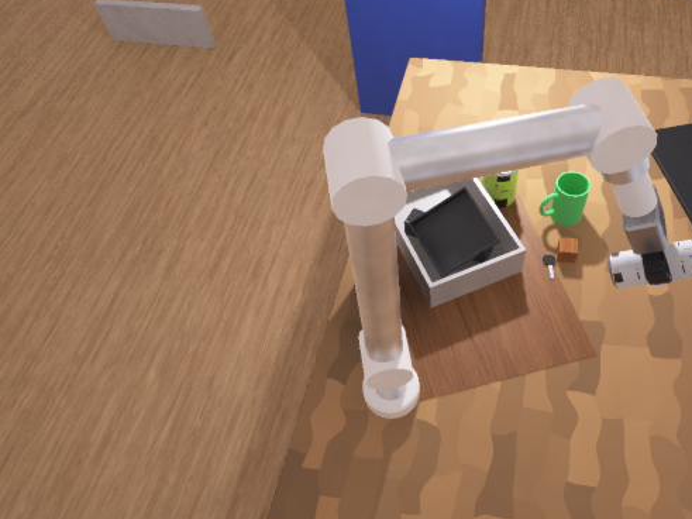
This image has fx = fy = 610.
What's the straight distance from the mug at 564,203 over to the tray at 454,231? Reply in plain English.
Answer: Straight-line distance, the mug at 564,203 to the tray at 454,231: 0.8 ft.
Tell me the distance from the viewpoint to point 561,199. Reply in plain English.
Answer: By my estimate, point 561,199 is 3.9 ft from the camera.
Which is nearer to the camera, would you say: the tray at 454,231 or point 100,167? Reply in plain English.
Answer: When the tray at 454,231 and point 100,167 are compared by distance to the camera, the closer is the tray at 454,231.
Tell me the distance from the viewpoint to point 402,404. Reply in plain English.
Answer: The z-distance from the camera to point 402,404 is 3.5 ft.
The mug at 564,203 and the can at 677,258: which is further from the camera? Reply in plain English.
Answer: Ranking the mug at 564,203 and the can at 677,258 by depth, the farther comes out as the mug.
